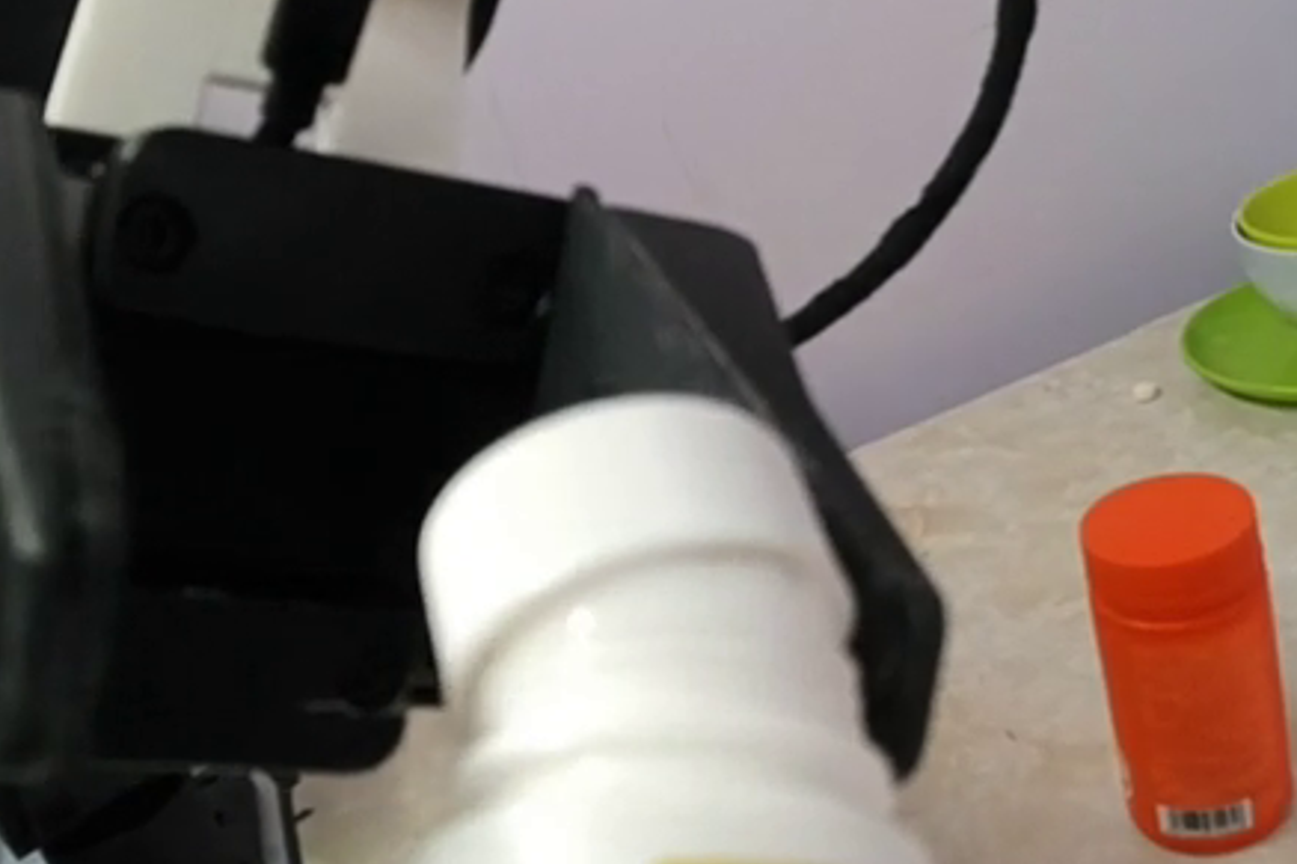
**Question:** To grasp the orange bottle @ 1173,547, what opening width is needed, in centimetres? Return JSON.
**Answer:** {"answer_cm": 5.1}

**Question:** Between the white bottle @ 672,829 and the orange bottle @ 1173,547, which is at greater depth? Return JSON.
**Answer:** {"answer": "orange bottle"}

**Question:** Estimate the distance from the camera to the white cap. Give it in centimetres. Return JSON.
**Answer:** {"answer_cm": 9.6}

